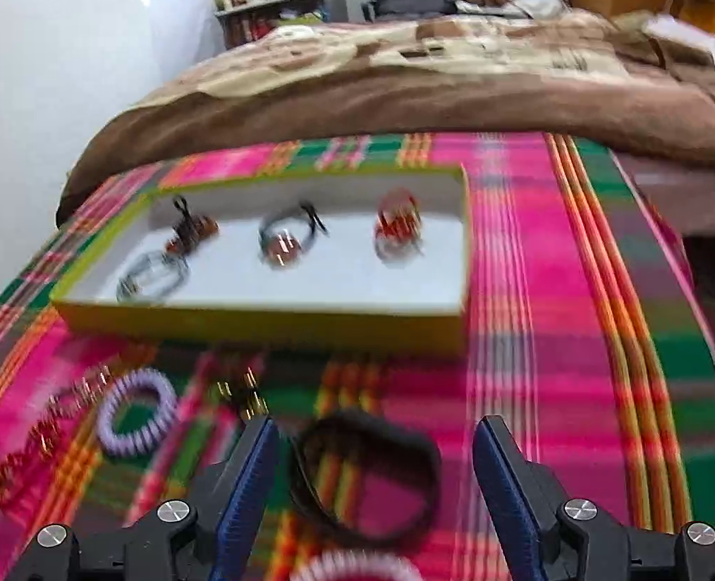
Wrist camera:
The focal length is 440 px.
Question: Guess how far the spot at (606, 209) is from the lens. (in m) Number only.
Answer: 0.289

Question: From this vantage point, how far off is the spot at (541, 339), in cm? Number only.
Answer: 20.9

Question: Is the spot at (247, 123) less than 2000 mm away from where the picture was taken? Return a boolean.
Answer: True

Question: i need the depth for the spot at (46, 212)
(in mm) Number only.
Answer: 1335

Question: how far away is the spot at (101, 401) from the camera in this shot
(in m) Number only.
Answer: 0.220

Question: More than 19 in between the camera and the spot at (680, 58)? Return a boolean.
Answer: True

